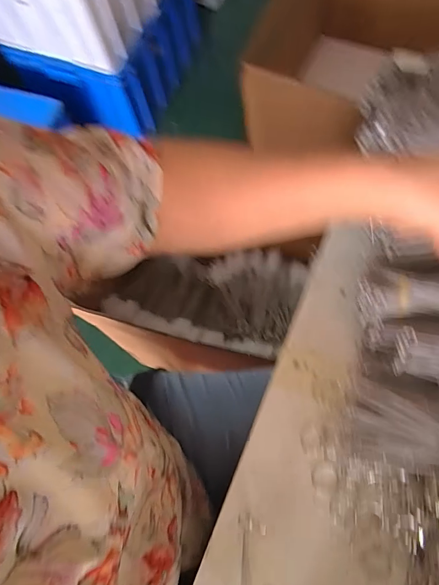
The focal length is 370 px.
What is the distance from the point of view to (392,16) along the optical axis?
1020 mm

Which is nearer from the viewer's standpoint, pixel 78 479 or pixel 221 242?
pixel 78 479

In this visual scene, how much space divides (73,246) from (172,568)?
259mm

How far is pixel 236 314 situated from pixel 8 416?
0.70 metres

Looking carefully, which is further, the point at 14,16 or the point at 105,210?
the point at 14,16

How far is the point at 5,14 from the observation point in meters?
1.37

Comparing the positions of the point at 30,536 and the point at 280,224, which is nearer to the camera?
the point at 30,536

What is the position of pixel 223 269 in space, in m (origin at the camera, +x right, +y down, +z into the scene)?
(0.023, -0.032, 0.940)

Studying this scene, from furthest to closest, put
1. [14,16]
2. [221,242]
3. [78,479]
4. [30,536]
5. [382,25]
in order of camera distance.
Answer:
[14,16]
[382,25]
[221,242]
[78,479]
[30,536]

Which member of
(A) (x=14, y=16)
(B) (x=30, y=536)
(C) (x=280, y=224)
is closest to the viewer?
(B) (x=30, y=536)

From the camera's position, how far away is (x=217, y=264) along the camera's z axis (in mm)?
958

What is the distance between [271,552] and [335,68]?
3.918 ft

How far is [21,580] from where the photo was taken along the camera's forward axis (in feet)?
0.54

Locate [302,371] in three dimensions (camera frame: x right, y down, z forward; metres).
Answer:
(0.085, 0.083, 0.351)

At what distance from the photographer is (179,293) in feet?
3.13

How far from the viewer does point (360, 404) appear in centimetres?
30.0

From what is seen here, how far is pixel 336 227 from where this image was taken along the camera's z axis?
0.41m

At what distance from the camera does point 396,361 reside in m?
0.31

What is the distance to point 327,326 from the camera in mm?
374

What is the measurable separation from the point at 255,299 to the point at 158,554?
702 millimetres

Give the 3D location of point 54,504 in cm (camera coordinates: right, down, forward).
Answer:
(-8.6, 11.6, 19.0)

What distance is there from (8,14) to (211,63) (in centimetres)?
56.7

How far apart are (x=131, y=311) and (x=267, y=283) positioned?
0.32 metres
